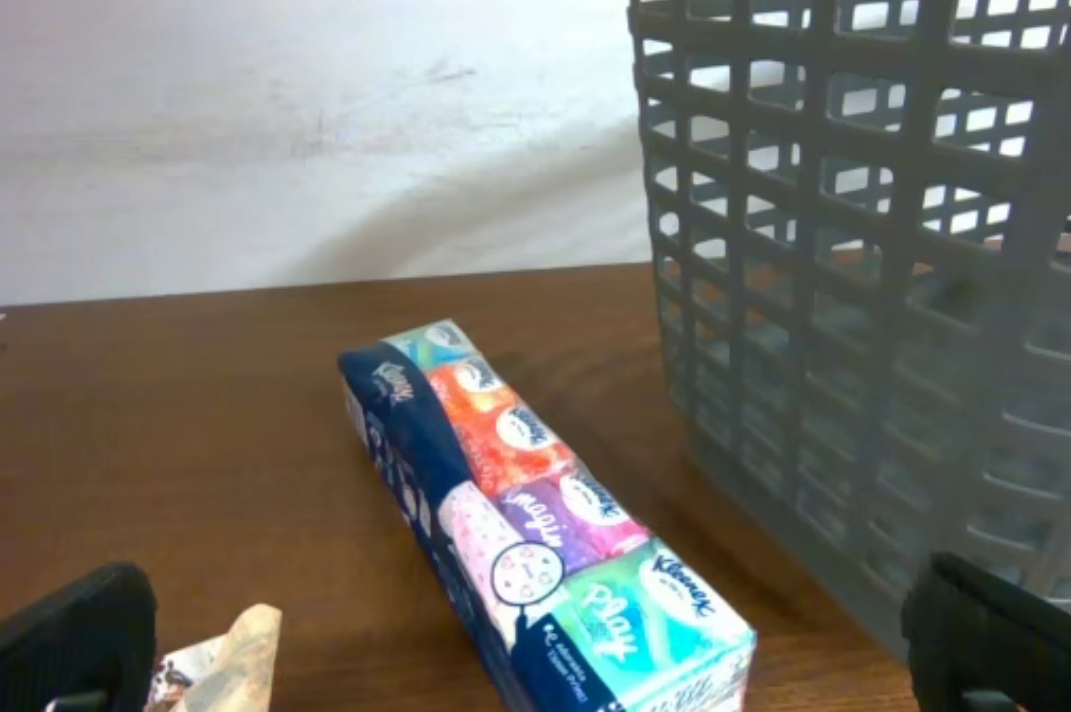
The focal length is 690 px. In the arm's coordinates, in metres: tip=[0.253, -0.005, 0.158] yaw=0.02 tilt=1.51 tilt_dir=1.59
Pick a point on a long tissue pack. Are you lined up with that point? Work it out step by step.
Long tissue pack: pixel (613, 643)
Where the gripper would land if lowered straight down: below the picture
Error right in the picture ≈ 0.014 m
Error up in the picture ≈ 0.080 m
Picture right, in the arm's axes = (cos(yaw), sin(yaw)) = (cos(0.02), sin(0.02)) = (1.000, 0.020)
Picture up, in the arm's axes = (-sin(yaw), cos(yaw)) = (-0.020, 1.000)
Move = error right × picture right + error up × picture up = 0.014 × (1.000, 0.020) + 0.080 × (-0.020, 1.000) = (0.012, 0.080) m
New position = tip + move = (0.253, -0.005) + (0.012, 0.080) = (0.265, 0.075) m
Length of the move = √(0.012² + 0.080²) = 0.081 m
Lined up (within 0.02 m)? 0.081 ≥ 0.02, so no
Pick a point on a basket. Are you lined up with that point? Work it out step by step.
Basket: pixel (968, 261)
Where the gripper would land if lowered straight down: below the picture
Error right in the picture ≈ 0.105 m
Error up in the picture ≈ 0.097 m
Picture right, in the arm's axes = (cos(yaw), sin(yaw)) = (cos(0.02), sin(0.02)) = (1.000, 0.020)
Picture up, in the arm's axes = (-sin(yaw), cos(yaw)) = (-0.020, 1.000)
Move = error right × picture right + error up × picture up = 0.105 × (1.000, 0.020) + 0.097 × (-0.020, 1.000) = (0.103, 0.099) m
New position = tip + move = (0.253, -0.005) + (0.103, 0.099) = (0.356, 0.094) m
Length of the move = √(0.103² + 0.099²) = 0.143 m
Lined up (within 0.02 m)? 0.143 ≥ 0.02, so no
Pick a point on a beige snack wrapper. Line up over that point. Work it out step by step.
Beige snack wrapper: pixel (223, 660)
Where the gripper would land if lowered straight down: below the picture
Error right in the picture ≈ -0.098 m
Error up in the picture ≈ 0.058 m
Picture right, in the arm's axes = (cos(yaw), sin(yaw)) = (cos(0.02), sin(0.02)) = (1.000, 0.020)
Picture up, in the arm's axes = (-sin(yaw), cos(yaw)) = (-0.020, 1.000)
Move = error right × picture right + error up × picture up = -0.098 × (1.000, 0.020) + 0.058 × (-0.020, 1.000) = (-0.099, 0.056) m
New position = tip + move = (0.253, -0.005) + (-0.099, 0.056) = (0.154, 0.051) m
Length of the move = √((-0.099)² + 0.056²) = 0.114 m
Lined up before the move (within 0.02 m)? 0.114 ≥ 0.02, so no
